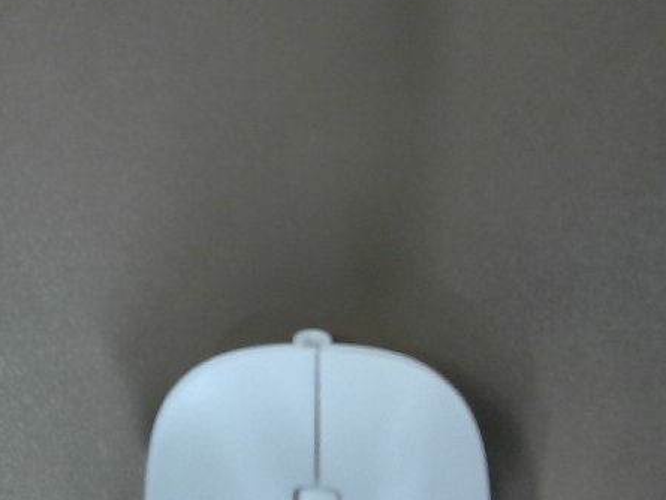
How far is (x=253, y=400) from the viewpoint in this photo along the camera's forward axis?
0.117m

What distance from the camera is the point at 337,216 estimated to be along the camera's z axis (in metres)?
0.117

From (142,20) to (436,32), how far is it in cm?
4.4

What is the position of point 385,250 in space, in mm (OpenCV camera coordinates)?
(9, 0, 120)

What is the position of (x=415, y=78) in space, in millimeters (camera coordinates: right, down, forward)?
(13, -26, 109)

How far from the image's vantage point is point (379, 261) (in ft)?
0.395

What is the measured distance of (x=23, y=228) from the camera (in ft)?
0.375

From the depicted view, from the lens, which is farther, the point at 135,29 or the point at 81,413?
the point at 81,413

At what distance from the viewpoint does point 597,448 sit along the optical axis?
13.8 cm

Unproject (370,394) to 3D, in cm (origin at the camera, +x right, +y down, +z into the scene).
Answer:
(0.6, 2.4, 11.7)

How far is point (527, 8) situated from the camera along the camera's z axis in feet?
0.346

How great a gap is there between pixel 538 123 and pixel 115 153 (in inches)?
2.65

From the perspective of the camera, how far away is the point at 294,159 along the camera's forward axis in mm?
113

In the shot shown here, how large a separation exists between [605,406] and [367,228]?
5.8 cm

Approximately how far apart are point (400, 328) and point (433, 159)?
31 millimetres

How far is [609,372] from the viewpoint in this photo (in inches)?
5.15

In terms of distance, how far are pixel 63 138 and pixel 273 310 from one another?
1.79 inches

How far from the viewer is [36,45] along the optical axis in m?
0.104

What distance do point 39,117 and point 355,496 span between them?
81 mm

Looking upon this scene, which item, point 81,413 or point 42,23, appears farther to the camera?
point 81,413
